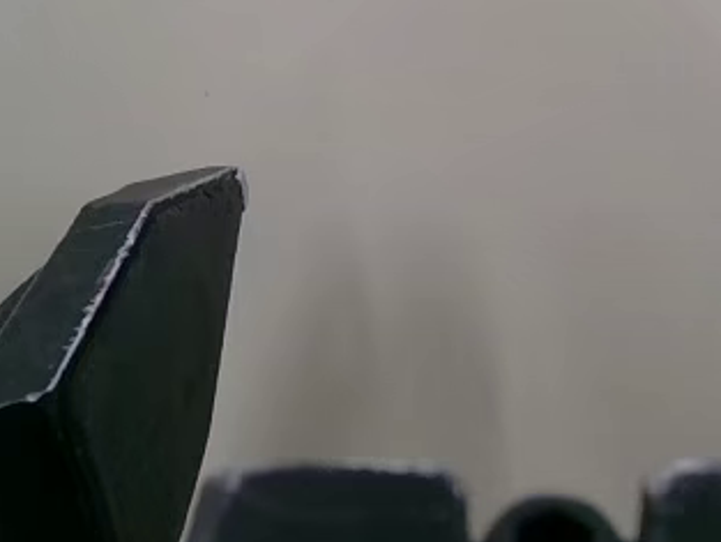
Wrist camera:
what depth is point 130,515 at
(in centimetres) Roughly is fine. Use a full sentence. Seen from the camera, point 130,515 lies at a depth of 7 cm.
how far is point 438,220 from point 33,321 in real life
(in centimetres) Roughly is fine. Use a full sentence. The segment joining point 33,321 and point 438,220 has a length of 9 cm.
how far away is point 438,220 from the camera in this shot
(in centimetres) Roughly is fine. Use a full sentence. Point 438,220 lies at roughly 15 cm from the camera.
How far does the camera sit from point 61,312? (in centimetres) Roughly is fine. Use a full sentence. Looking through the camera, point 61,312 is about 7 cm away.
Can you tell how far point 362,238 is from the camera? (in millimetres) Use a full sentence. Along the camera's viewing axis, point 362,238 is 145 mm out.
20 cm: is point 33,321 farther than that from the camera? no
